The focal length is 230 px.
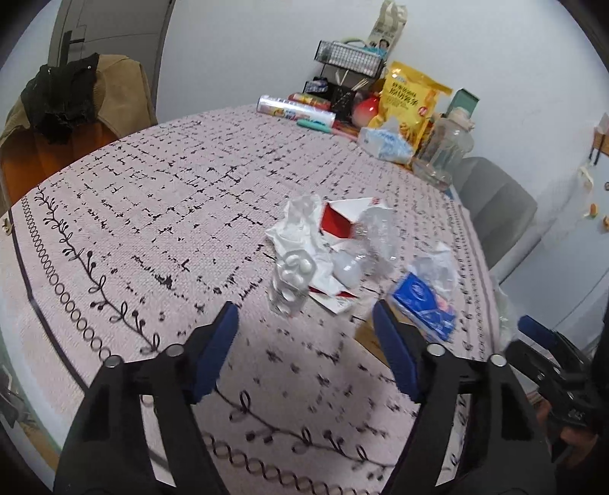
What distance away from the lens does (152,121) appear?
1.589ft

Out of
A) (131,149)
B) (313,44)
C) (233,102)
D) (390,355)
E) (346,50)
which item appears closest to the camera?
(390,355)

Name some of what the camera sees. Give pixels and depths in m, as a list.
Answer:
- blue tissue pack (424, 305): 0.191 m
- patterned tablecloth (152, 198): 0.213 m

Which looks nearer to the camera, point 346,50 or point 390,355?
point 390,355

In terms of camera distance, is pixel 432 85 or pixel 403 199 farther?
pixel 432 85

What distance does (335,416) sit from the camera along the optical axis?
0.124m

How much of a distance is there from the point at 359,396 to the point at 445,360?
99 mm

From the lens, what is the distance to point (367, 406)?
13.3 cm

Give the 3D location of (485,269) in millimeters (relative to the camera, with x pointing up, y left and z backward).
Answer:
(-47, -330, -330)

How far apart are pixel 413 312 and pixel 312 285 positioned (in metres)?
0.095

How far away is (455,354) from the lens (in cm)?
18.4

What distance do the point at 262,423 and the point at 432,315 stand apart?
167 millimetres

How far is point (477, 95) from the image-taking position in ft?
2.038

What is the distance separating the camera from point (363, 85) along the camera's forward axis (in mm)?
702

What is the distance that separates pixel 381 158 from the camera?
0.516m

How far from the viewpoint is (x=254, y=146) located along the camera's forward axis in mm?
369

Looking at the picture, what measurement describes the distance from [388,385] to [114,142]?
0.500m

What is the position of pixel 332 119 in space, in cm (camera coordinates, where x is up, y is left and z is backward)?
(31.6, -7.2, -53.3)
